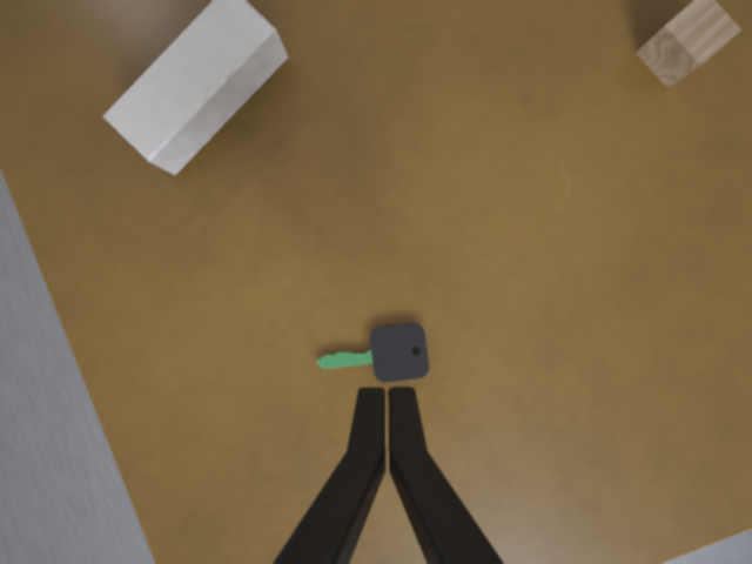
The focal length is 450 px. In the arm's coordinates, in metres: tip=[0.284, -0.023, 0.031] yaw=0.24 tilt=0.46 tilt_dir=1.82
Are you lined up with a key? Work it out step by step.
Key: pixel (388, 354)
Going straight down, the gripper lands at: (386, 372)
Error right in the picture ≈ 0.001 m
Error up in the picture ≈ 0.008 m
Picture right, in the arm's axes = (cos(yaw), sin(yaw)) = (cos(0.24), sin(0.24)) = (0.971, 0.238)
Picture up, in the arm's axes = (-sin(yaw), cos(yaw)) = (-0.238, 0.971)
Move = error right × picture right + error up × picture up = 0.001 × (0.971, 0.238) + 0.008 × (-0.238, 0.971) = (-0.001, 0.008) m
New position = tip + move = (0.284, -0.023) + (-0.001, 0.008) = (0.283, -0.015) m
Length of the move = √((-0.001)² + 0.008²) = 0.008 m
Lined up (within 0.02 m)? 0.008 < 0.02, so yes
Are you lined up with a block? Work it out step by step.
Block: pixel (197, 84)
Going straight down, the gripper lands at: (386, 372)
Error right in the picture ≈ -0.076 m
Error up in the picture ≈ 0.122 m
Picture right, in the arm's axes = (cos(yaw), sin(yaw)) = (cos(0.24), sin(0.24)) = (0.971, 0.238)
Picture up, in the arm's axes = (-sin(yaw), cos(yaw)) = (-0.238, 0.971)
Move = error right × picture right + error up × picture up = -0.076 × (0.971, 0.238) + 0.122 × (-0.238, 0.971) = (-0.103, 0.100) m
New position = tip + move = (0.284, -0.023) + (-0.103, 0.100) = (0.181, 0.077) m
Length of the move = √((-0.103)² + 0.100²) = 0.144 m
Lined up (within 0.02 m)? 0.144 ≥ 0.02, so no
